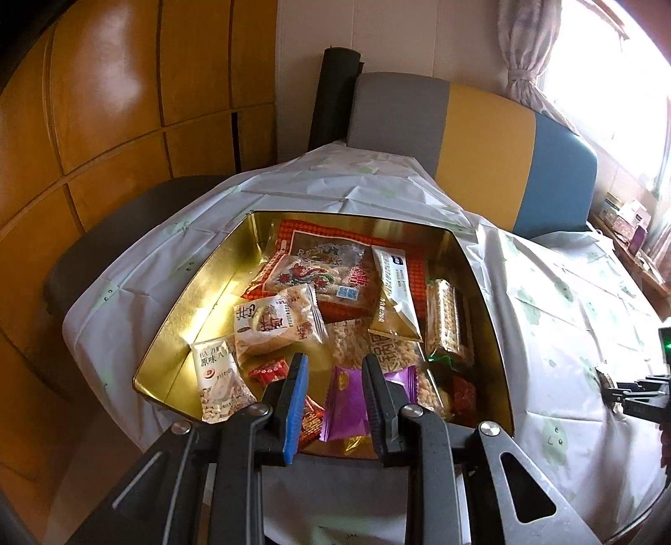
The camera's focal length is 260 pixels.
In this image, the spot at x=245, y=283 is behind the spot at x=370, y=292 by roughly 0.039 metres.
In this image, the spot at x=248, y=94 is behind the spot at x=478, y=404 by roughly 0.712 metres.
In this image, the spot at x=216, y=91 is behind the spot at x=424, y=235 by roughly 0.393 metres.
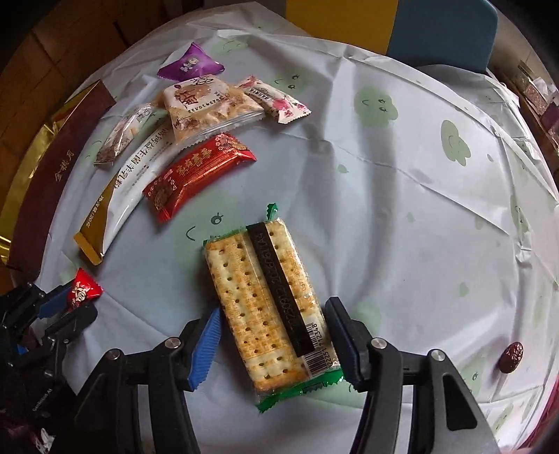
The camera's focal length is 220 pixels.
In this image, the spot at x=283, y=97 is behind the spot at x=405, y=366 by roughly 0.082 metres.
